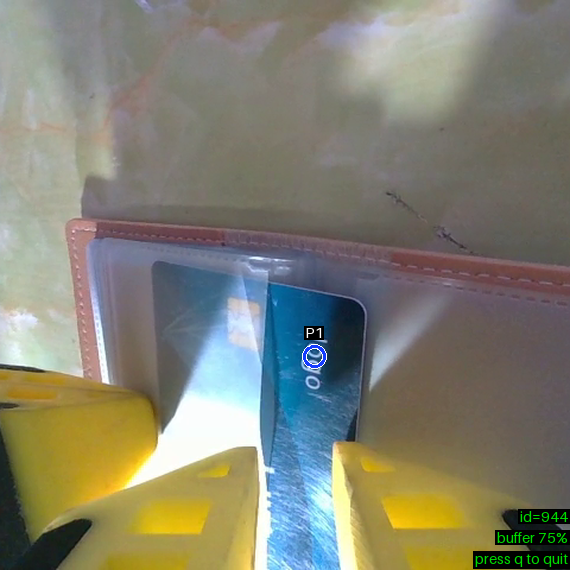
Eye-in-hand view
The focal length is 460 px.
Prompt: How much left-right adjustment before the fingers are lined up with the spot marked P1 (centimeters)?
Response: 0.4 centimeters to the right

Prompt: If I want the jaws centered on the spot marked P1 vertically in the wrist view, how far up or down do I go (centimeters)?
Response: 1.7 centimeters up

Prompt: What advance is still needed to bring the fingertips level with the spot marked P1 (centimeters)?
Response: 1.5 centimeters

